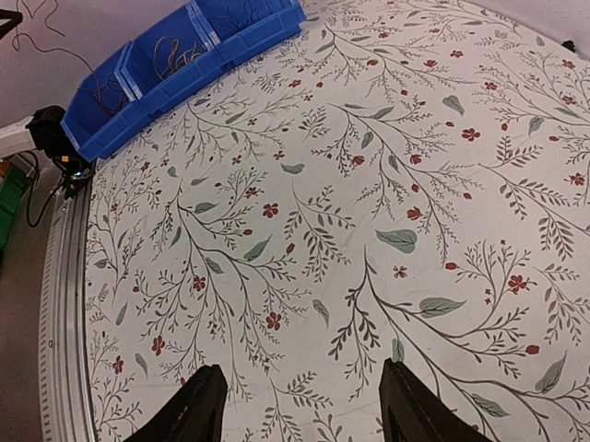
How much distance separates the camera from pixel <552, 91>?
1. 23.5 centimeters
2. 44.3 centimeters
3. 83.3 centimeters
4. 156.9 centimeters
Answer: 1
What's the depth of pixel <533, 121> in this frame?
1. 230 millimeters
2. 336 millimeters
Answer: 1
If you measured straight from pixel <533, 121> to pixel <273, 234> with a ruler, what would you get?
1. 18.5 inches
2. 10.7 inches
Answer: 2
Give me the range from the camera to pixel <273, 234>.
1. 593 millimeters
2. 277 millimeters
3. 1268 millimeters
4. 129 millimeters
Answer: 2
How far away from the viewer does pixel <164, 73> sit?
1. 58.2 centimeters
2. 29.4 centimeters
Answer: 1
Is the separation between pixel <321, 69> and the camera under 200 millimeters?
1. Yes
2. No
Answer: 2
